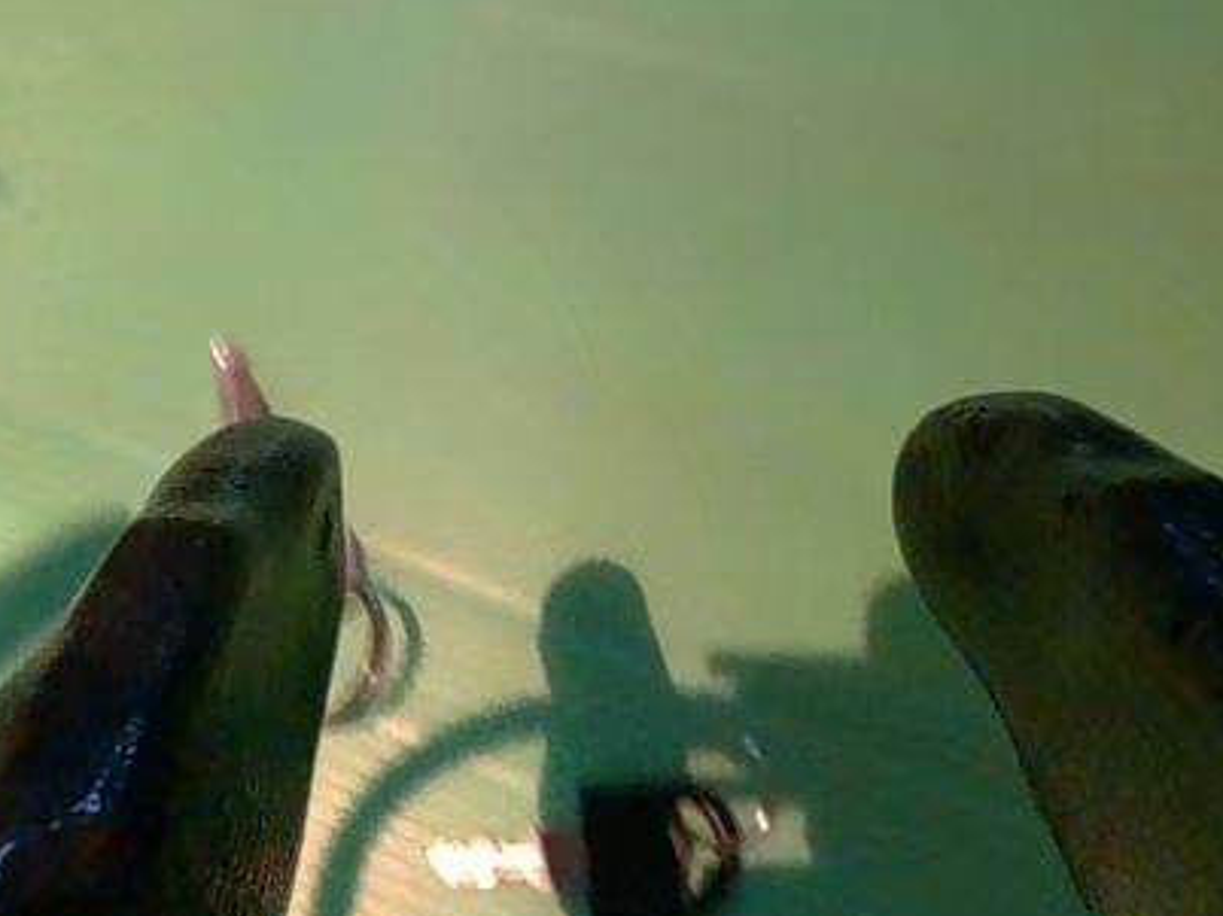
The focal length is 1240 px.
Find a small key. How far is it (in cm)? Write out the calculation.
Location: (649, 856)
Opposite edges: (441, 876), (737, 843)
Size in pixels = sqrt((737 - 441)^2 + (876 - 843)^2) = 298 px
Real size ≈ 4.1 cm
Distance = focal length * real size / size in pixels = 1240 * 4.1 / 298 = 17.1 cm
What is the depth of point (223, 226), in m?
0.207
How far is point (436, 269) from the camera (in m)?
0.202
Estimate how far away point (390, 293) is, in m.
0.200
